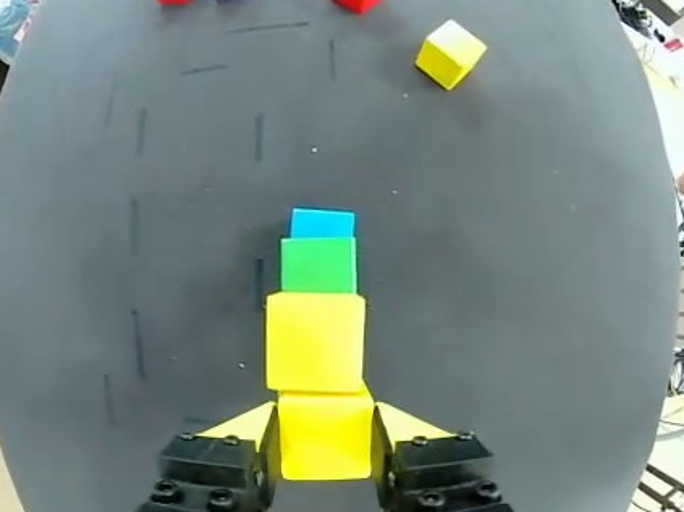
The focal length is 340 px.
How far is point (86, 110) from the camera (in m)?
0.19
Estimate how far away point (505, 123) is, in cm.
19.0
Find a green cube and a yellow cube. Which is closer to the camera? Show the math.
Green cube: pixel (314, 264), depth ≈ 13.2 cm
Yellow cube: pixel (450, 52), depth ≈ 15.8 cm
Comparison: 13.2 < 15.8
Closer to the camera: green cube
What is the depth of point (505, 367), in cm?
19.2
